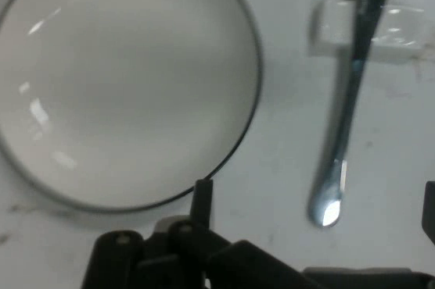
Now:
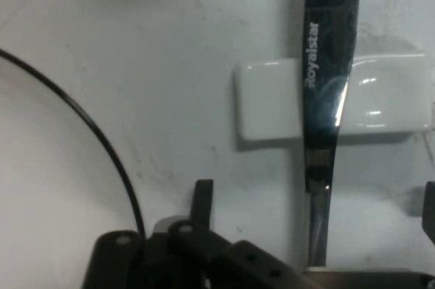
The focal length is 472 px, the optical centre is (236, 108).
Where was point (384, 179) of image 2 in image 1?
[392, 83]
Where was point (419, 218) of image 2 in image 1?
[409, 110]
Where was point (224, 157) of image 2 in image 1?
[302, 55]
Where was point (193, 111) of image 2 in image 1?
[289, 26]
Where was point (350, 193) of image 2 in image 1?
[371, 88]
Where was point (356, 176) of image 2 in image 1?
[376, 79]
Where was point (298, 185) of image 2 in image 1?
[342, 79]
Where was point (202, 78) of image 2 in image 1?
[298, 9]
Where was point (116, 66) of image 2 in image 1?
out of view
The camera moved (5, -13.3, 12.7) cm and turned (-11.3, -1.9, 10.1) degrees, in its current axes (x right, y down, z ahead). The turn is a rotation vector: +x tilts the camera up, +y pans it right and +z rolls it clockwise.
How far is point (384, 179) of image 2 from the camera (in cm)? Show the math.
Match in image 1: (392, 83)
Lens distortion: small
With the camera's turn undone = (392, 83) rotated by (11.3, 1.9, -10.1) degrees = (400, -43)
Shift in y = -43 − 179 = -222 px
Pixels from centre = -43 − 108 = -151 px
Depth = (focal length × move down − pixels from centre × move ahead) / shift = (472 × (-13.3) − (-151) × 12.7) / (-222) = (-6277.6 − (-1917.7)) / (-222) = -4359.9 / (-222) = 19.6 cm
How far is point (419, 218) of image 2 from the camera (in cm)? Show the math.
Match in image 1: (409, 110)
Lens distortion: small
With the camera's turn undone = (409, 110) rotated by (11.3, 1.9, -10.1) degrees = (421, -18)
Shift in y = -18 − 218 = -236 px
Pixels from centre = -18 − 108 = -126 px
Depth = (focal length × move down − pixels from centre × move ahead) / shift = (472 × (-13.3) − (-126) × 12.7) / (-236) = (-6277.6 − (-1600.2)) / (-236) = -4677.4 / (-236) = 19.8 cm
